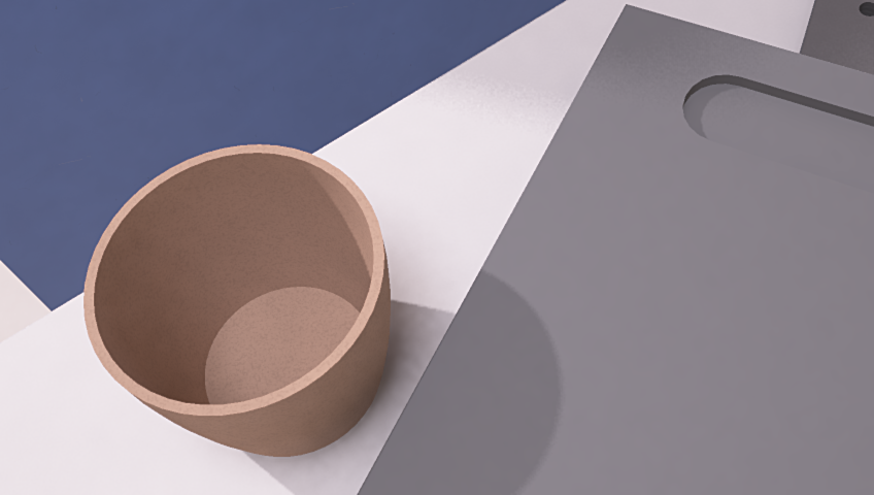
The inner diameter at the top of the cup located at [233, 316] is 7.7 cm.
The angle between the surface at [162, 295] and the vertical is 10 degrees.
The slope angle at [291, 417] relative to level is 84 degrees.
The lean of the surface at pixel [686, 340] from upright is 90 degrees.
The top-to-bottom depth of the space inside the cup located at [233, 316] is 6.3 cm.
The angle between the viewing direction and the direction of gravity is 31 degrees.
